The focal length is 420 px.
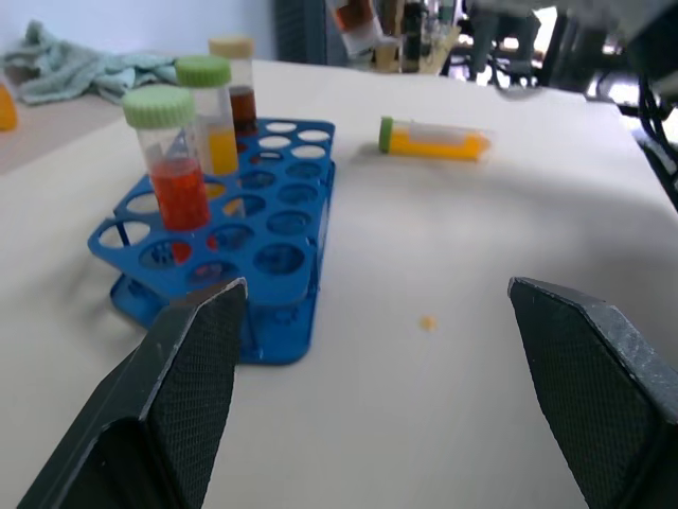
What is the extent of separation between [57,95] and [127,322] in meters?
0.494

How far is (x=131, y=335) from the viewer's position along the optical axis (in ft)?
0.781

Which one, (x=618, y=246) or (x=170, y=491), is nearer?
(x=170, y=491)

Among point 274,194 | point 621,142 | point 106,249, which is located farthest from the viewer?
point 621,142

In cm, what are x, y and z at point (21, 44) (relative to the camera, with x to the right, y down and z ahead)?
(-43.8, -29.6, 56.9)

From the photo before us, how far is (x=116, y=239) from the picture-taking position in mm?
298

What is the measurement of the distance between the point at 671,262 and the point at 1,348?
1.426 ft

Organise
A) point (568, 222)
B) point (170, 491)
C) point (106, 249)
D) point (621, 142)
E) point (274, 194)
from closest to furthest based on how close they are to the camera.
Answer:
point (170, 491), point (106, 249), point (274, 194), point (568, 222), point (621, 142)

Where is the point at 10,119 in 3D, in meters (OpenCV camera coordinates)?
(-0.388, -0.163, 0.485)

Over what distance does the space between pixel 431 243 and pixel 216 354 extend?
0.251m

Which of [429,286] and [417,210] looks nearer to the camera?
[429,286]

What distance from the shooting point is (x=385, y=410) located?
0.656 ft

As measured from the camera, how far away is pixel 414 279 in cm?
27.8

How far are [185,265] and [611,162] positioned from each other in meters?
0.441

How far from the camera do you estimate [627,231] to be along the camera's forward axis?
0.331 metres

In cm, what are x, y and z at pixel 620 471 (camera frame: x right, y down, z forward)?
(4.4, 3.3, 6.4)

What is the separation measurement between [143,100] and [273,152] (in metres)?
0.138

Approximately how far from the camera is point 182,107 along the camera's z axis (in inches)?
8.18

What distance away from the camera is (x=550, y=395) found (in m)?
0.083

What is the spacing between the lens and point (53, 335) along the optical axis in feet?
0.770

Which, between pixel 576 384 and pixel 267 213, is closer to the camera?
pixel 576 384

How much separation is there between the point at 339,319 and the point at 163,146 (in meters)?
0.135

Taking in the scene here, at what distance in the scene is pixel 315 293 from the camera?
0.261 meters
